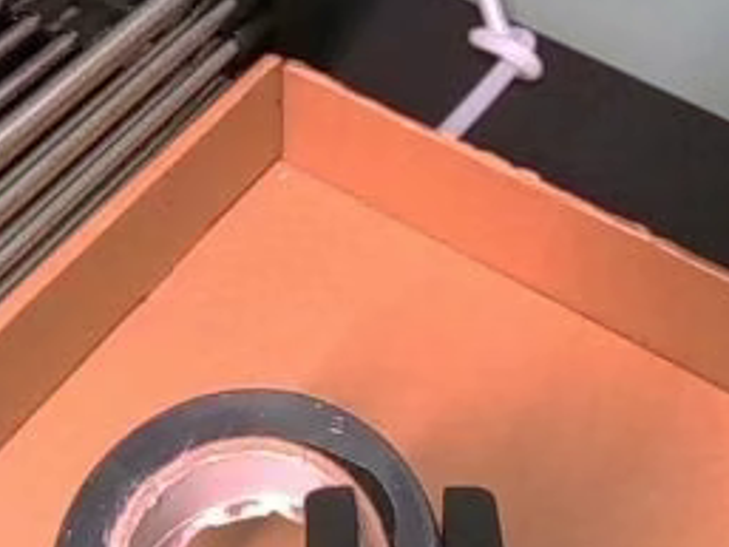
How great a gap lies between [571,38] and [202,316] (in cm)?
17.3

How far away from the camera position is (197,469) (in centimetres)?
18.8

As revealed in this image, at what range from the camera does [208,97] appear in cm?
30.9

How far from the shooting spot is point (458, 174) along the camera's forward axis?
299mm

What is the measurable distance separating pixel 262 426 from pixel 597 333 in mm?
142

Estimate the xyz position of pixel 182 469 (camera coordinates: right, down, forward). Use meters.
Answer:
(-0.030, 0.032, 0.187)

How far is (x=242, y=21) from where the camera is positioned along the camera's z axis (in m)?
0.300

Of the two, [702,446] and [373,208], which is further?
[373,208]

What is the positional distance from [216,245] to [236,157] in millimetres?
26

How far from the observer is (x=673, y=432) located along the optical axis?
28.9cm

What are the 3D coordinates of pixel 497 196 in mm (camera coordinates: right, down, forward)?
(35, -21, 297)

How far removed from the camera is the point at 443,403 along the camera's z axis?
11.41 inches

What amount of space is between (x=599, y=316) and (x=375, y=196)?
0.072m

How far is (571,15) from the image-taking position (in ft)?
1.252

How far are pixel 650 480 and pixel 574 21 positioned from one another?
0.172 m

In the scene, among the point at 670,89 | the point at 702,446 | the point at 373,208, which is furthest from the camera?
the point at 670,89

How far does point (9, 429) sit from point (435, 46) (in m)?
0.190

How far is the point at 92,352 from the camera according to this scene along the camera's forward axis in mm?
293

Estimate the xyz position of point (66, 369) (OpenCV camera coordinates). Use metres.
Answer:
(-0.075, 0.024, 0.284)

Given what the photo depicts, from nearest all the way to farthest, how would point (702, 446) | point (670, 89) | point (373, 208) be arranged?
point (702, 446)
point (373, 208)
point (670, 89)

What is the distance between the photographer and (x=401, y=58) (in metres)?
0.373

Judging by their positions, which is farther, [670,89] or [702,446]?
[670,89]
